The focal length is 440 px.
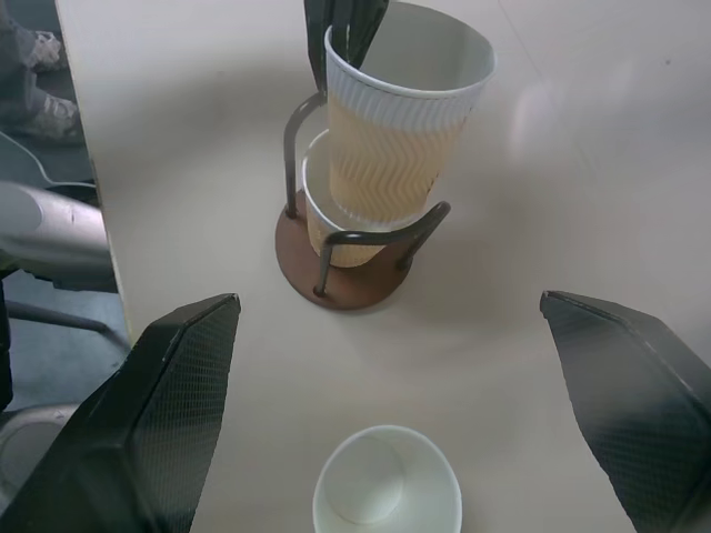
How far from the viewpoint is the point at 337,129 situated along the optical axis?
0.200m

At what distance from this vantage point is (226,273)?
0.323 m

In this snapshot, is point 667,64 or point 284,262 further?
point 667,64

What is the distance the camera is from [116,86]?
0.356m

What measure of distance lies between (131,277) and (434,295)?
22.4 centimetres

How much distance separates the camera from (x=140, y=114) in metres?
0.351

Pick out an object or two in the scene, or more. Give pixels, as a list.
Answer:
- wire cup holder (343, 279)

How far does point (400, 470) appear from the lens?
280 millimetres

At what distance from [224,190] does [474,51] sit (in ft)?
0.701

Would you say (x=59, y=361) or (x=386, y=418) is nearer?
(x=386, y=418)

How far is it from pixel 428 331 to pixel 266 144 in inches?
7.73

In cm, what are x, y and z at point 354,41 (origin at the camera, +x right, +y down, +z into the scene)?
(0.2, -9.5, 18.3)

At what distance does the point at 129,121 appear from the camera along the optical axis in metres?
0.349

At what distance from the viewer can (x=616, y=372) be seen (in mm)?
75

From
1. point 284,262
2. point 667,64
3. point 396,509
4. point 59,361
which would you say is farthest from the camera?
point 59,361

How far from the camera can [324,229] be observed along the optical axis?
263mm

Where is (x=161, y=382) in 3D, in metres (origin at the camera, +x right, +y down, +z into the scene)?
(-0.028, 0.017, 0.064)

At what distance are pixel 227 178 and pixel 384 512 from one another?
0.863 ft
